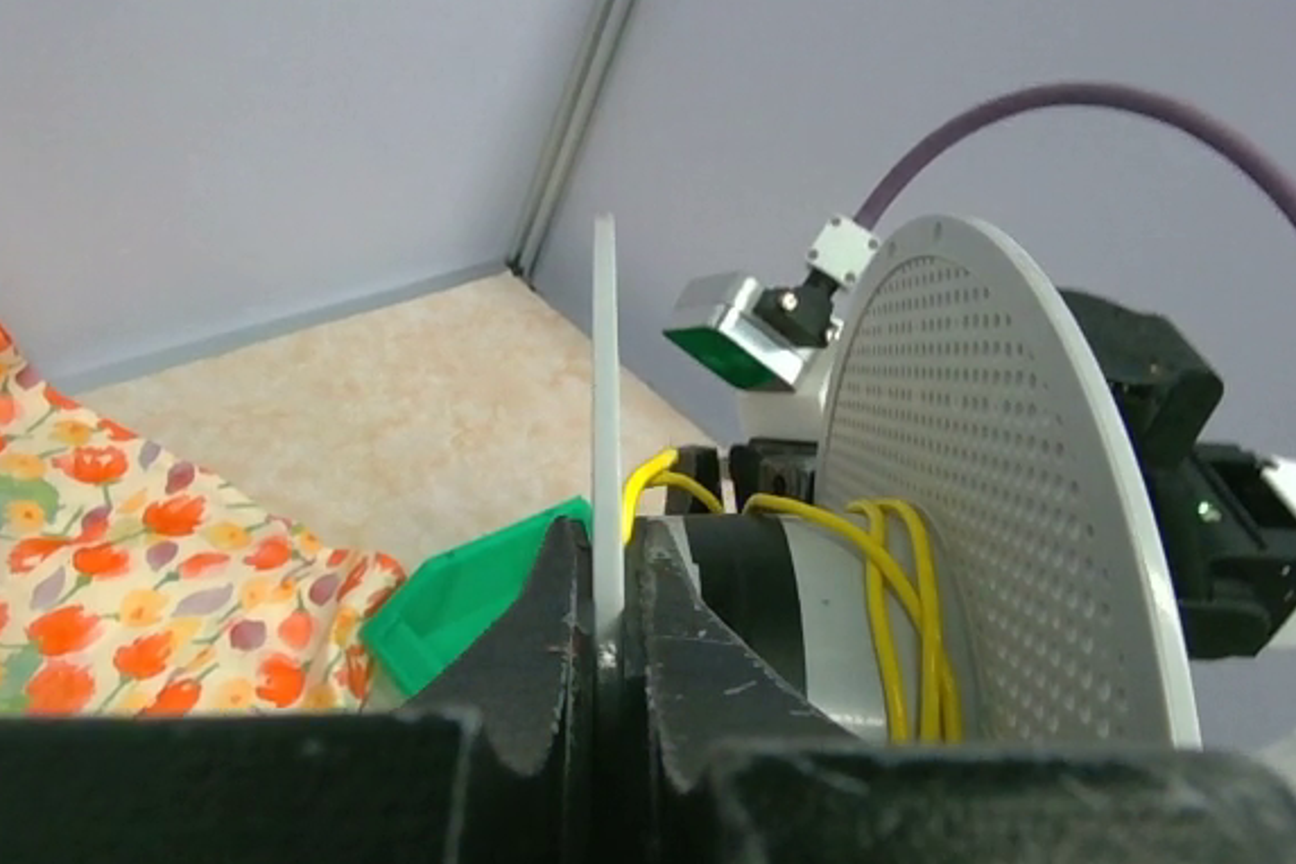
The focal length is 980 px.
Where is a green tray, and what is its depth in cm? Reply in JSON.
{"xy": [455, 593], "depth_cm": 66.4}
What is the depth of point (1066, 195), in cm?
77.7
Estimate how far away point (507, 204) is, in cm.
106.5
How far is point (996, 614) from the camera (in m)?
0.144
